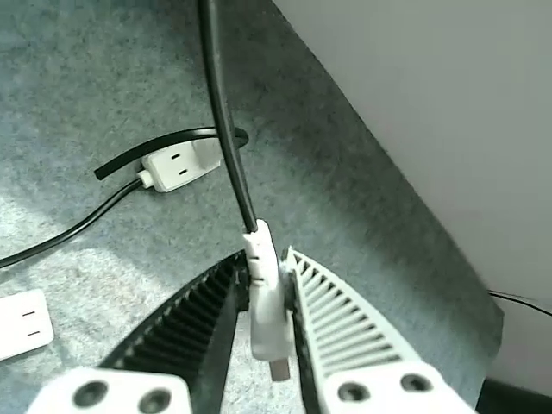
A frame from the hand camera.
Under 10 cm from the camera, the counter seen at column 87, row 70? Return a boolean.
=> false
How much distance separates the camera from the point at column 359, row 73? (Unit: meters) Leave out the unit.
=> 0.360
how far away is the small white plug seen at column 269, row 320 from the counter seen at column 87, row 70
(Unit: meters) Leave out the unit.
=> 0.215
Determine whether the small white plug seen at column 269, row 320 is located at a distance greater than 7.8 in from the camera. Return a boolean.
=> false
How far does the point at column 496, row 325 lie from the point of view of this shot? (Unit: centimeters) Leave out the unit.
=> 60.7
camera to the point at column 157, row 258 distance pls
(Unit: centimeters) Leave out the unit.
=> 28.1
